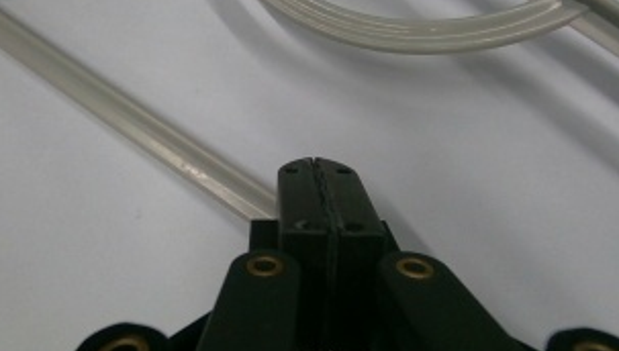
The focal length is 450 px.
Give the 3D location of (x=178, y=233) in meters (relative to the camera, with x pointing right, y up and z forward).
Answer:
(-0.037, -0.016, 0.123)

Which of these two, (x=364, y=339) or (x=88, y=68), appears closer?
(x=364, y=339)

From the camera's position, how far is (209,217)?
0.12 meters

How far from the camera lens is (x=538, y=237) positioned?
12.5 cm

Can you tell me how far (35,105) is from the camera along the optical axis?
13.8cm

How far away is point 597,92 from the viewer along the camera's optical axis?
0.464 feet

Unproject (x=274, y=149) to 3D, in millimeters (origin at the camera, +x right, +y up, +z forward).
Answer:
(-11, 8, 133)

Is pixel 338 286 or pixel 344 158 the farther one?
pixel 344 158

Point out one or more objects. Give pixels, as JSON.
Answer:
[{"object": "flat hanger bar", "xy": [82, 90]}]

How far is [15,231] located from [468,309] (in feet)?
0.40

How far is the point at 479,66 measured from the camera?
0.14 meters

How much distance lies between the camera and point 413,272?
6.9 cm

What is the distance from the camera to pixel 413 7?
0.503ft

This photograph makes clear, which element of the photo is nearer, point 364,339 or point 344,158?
point 364,339

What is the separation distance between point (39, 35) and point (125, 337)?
138mm

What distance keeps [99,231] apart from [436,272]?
0.10m

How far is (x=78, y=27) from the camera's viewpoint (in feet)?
0.49

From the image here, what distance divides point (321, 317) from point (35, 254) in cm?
9.1
